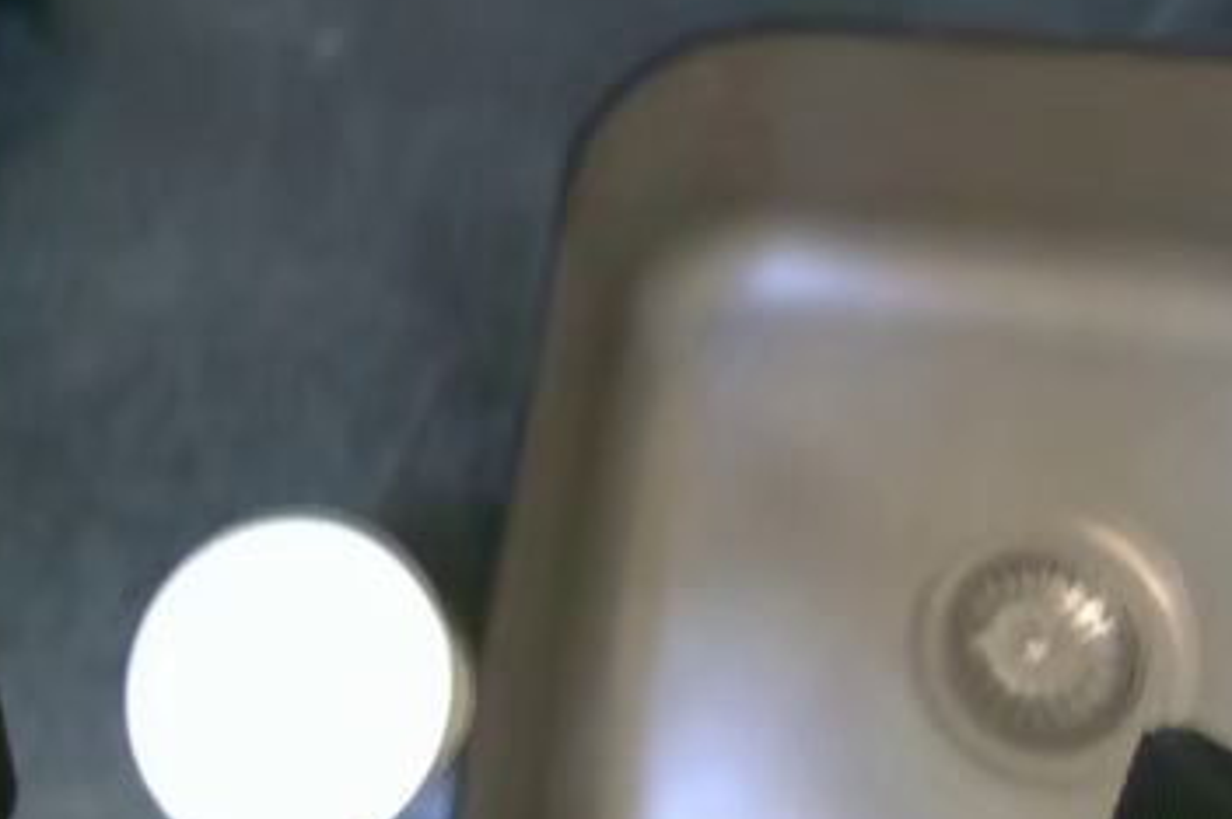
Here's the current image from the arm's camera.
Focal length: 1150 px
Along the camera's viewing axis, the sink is 375 millimetres out.
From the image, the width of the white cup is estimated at 74 millimetres.
